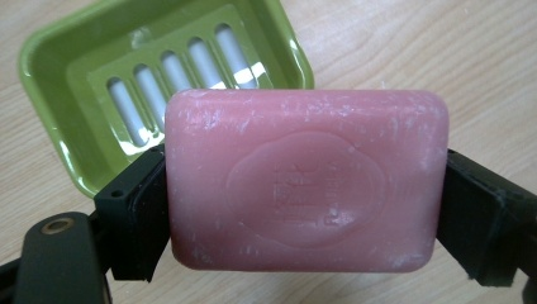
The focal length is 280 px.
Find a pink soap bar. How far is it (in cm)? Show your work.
Position in the image: (304, 169)
Endpoints: (167, 181), (442, 181)
Apparent size = 442 - 167 = 275 px
Real size ≈ 7.0 cm
Distance = focal length · real size / apparent size = 280 · 7.0 / 275 = 7.1 cm
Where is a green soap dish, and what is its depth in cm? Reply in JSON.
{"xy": [134, 50], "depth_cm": 15.5}
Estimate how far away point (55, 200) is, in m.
0.170
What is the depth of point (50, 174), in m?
0.169
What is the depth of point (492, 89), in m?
0.168
